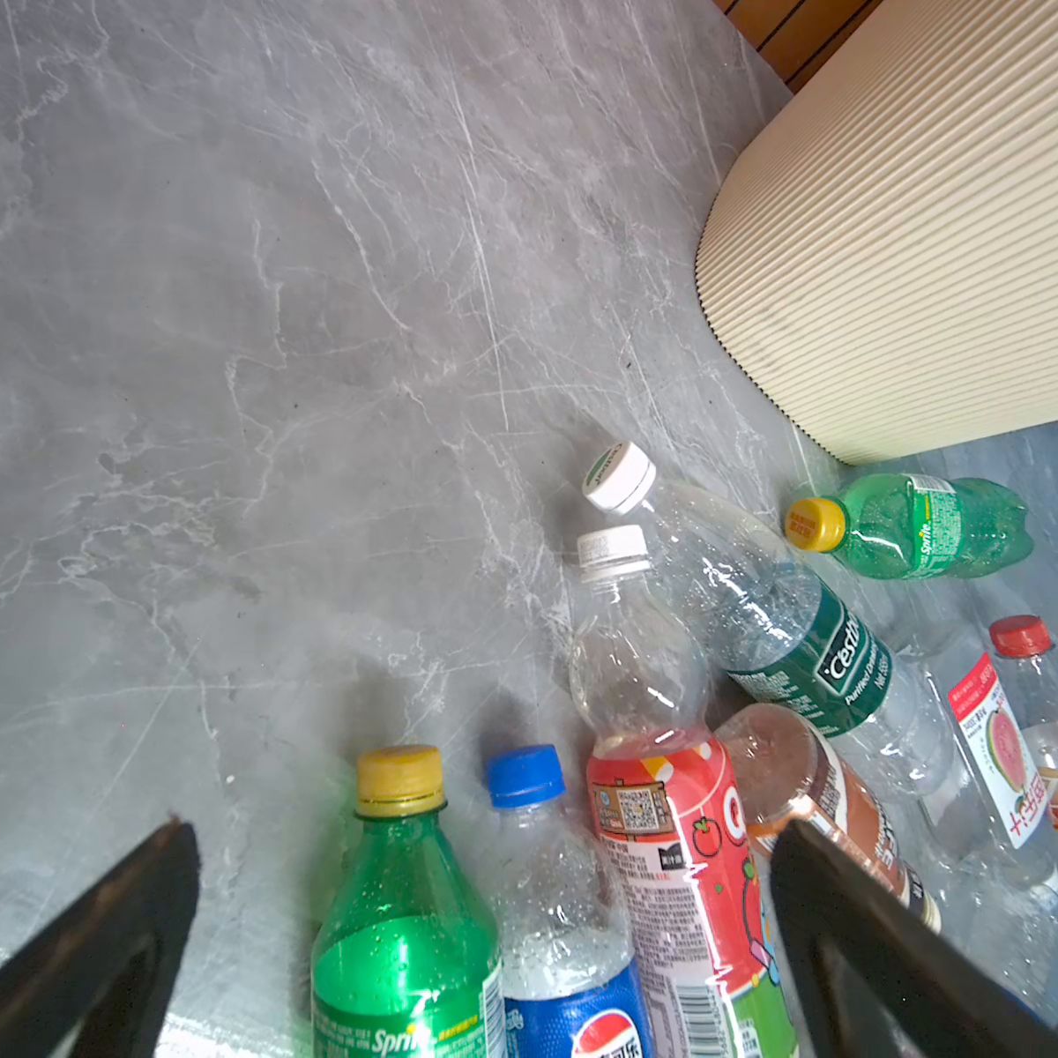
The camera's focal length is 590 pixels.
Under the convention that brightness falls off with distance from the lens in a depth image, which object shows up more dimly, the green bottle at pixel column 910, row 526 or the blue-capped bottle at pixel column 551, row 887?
the green bottle
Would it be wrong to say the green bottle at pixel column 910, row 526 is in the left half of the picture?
yes
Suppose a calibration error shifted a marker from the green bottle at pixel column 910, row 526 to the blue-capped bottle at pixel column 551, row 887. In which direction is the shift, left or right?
left
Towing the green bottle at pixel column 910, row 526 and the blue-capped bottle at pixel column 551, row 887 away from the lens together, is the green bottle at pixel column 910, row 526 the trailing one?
no
